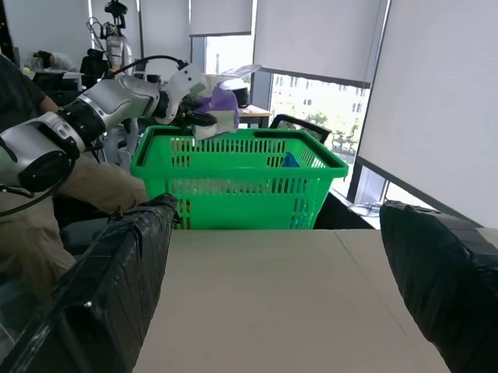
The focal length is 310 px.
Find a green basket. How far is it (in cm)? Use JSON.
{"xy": [275, 196], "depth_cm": 58.5}
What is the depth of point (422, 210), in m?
0.081
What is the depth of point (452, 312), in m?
0.067
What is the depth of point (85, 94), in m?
0.404
